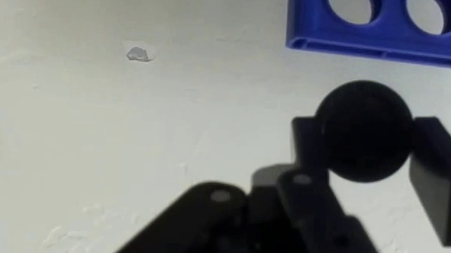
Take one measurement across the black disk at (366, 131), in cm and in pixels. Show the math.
Physical span ≈ 3.0 cm
Opposite edges: (354, 82), (379, 180)
Span in the image = √((379 - 354)² + (180 - 82)²) = 101 px
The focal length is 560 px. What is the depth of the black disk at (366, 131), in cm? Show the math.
Depth = focal length · physical span / span in the image = 560 · 3.0 / 101 = 16.6 cm
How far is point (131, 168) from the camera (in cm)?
30.8
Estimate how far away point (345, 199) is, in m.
0.342
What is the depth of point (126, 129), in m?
0.311
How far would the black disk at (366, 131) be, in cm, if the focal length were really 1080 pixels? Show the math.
Depth = focal length · physical span / span in the image = 1080 · 3.0 / 101 = 32.1 cm
